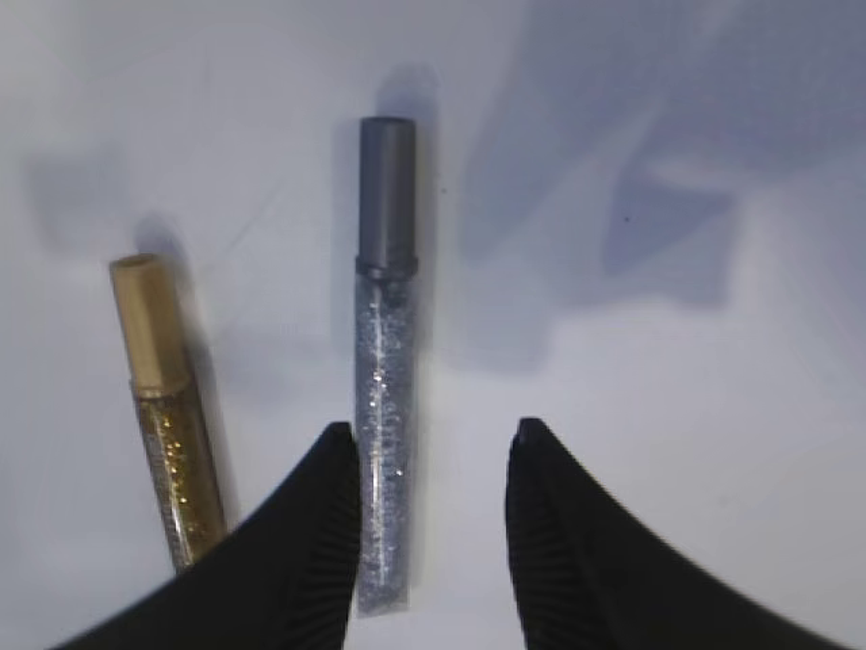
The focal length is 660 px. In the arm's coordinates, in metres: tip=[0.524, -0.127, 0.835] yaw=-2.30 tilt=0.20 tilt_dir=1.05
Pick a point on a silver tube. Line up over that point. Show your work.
Silver tube: pixel (382, 393)
Spot straight below the gripper: (461, 328)
Offset right in the picture ≈ -0.018 m
Offset up in the picture ≈ -0.013 m
Picture right, in the arm's axes = (cos(yaw), sin(yaw)) = (cos(-2.30), sin(-2.30)) = (-0.666, -0.746)
Picture up, in the arm's axes = (-sin(yaw), cos(yaw)) = (0.746, -0.666)
Move = offset right * picture right + offset up * picture up = -0.018 * (-0.666, -0.746) + (-0.013) * (0.746, -0.666) = (0.002, 0.022) m
Goal = tip + move = (0.524, -0.127) + (0.002, 0.022) = (0.526, -0.105) m
Length of the move = sqrt(0.002^2 + 0.022^2) = 0.022 m
Already lined up (within 0.02 m)? 0.022 >= 0.02, so no
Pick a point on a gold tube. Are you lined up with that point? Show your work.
Gold tube: pixel (167, 421)
Spot straight below the gripper: (461, 328)
Offset right in the picture ≈ -0.070 m
Offset up in the picture ≈ -0.024 m
Picture right, in the arm's axes = (cos(yaw), sin(yaw)) = (cos(-2.30), sin(-2.30)) = (-0.666, -0.746)
Picture up, in the arm's axes = (-sin(yaw), cos(yaw)) = (0.746, -0.666)
Move = offset right * picture right + offset up * picture up = -0.070 * (-0.666, -0.746) + (-0.024) * (0.746, -0.666) = (0.029, 0.068) m
Goal = tip + move = (0.524, -0.127) + (0.029, 0.068) = (0.553, -0.059) m
Length of the move = sqrt(0.029^2 + 0.068^2) = 0.074 m
Lined up (within 0.02 m)? 0.074 >= 0.02, so no
